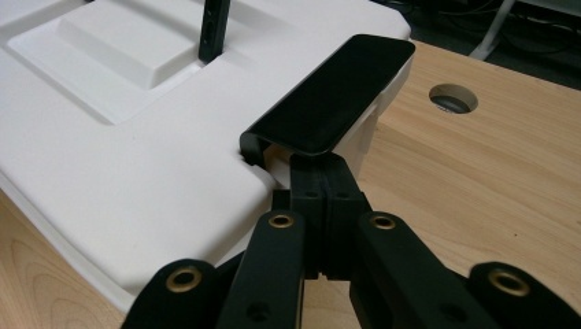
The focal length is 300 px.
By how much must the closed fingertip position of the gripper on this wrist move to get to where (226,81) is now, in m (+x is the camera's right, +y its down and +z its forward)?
(-0.041, -0.049, 0.042)

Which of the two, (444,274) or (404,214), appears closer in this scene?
(444,274)

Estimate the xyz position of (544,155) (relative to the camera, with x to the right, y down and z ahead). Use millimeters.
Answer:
(231, -8, 268)

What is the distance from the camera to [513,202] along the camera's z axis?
0.243m

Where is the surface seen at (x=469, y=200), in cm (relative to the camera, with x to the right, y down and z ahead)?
(14.8, 3.0, 24.5)

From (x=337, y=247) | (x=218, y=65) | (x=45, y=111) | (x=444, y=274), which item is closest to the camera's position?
(x=444, y=274)

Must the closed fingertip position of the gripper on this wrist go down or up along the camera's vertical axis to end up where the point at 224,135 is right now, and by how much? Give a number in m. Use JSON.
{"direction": "up", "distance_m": 0.019}

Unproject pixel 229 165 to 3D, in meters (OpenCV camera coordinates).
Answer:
(-0.022, 0.000, 0.110)

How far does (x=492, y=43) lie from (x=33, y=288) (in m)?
1.724

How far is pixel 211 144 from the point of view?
0.118 metres

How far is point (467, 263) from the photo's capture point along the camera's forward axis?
0.215 m

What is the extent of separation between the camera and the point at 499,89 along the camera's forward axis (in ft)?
1.060

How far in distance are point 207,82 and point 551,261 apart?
0.864 feet

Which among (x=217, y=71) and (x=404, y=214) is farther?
(x=404, y=214)

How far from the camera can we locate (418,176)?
10.33 inches

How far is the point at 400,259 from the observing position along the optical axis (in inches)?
2.33

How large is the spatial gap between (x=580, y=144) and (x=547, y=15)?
5.698ft

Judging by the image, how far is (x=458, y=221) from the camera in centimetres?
23.5

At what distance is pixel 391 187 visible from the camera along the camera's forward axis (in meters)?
0.257

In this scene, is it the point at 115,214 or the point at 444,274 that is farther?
the point at 115,214

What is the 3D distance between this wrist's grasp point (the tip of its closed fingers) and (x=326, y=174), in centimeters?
2.3

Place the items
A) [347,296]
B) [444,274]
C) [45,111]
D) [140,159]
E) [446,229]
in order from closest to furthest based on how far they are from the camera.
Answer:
1. [444,274]
2. [140,159]
3. [45,111]
4. [347,296]
5. [446,229]

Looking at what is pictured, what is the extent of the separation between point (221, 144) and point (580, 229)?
27.7cm

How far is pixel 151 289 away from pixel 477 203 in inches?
10.30

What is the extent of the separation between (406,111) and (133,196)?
28.2cm

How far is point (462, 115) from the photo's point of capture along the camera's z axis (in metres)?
0.303

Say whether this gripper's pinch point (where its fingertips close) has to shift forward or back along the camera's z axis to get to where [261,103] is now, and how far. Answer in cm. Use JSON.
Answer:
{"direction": "forward", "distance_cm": 2.8}
